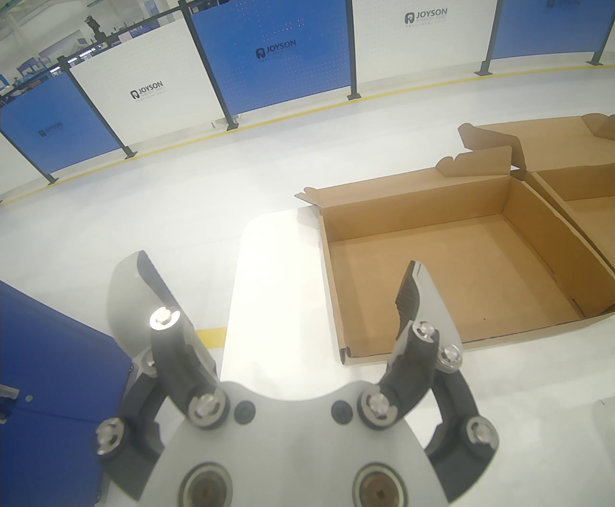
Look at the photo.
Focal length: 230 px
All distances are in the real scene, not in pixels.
The Euclidean distance from the point at x=216, y=72 to the point at x=269, y=135 measures 0.92 m.
The Euclidean distance from the point at x=151, y=235 to the point at x=185, y=179 measures 0.75 m.
The Euclidean distance from the point at x=484, y=120 to the point at x=265, y=205 measures 1.96 m.
The distance from the camera to the point at x=265, y=205 is 1.69 m.
From the viewpoint of this photo, the point at x=484, y=120 is 1.82 m away.
The camera sees the point at x=216, y=72 at a depth of 2.42 m.
In terms of distance to the camera, between the point at x=151, y=235 and the point at x=185, y=179 the larger belongs to the point at x=185, y=179.
